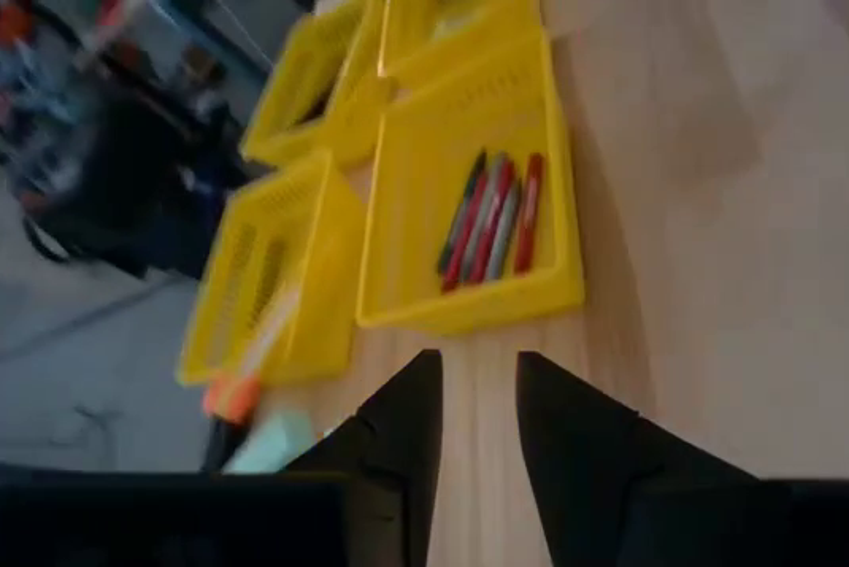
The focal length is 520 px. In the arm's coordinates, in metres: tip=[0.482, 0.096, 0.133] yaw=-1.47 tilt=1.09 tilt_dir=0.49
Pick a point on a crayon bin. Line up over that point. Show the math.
Crayon bin: pixel (489, 110)
Where the gripper would land: (672, 502)
Error right in the picture ~ -0.039 m
Error up in the picture ~ 0.223 m
Picture right, in the arm's axes = (cos(yaw), sin(yaw)) = (cos(-1.47), sin(-1.47)) = (0.101, -0.995)
Picture up, in the arm's axes = (-sin(yaw), cos(yaw)) = (0.995, 0.101)
Move = error right * picture right + error up * picture up = -0.039 * (0.101, -0.995) + 0.223 * (0.995, 0.101) = (0.218, 0.061) m
Target = tip + move = (0.482, 0.096) + (0.218, 0.061) = (0.700, 0.157) m
Distance to move = sqrt(0.218**2 + 0.061**2) = 0.226 m
Lined up to begin with (within 0.02 m)? 0.226 >= 0.02, so no
